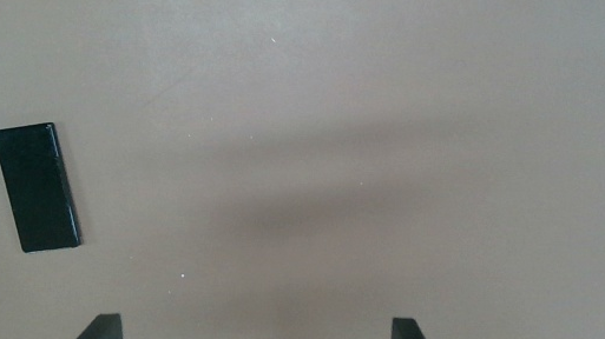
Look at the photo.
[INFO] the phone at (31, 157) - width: 3.1 inches
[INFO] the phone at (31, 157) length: 6.2 inches
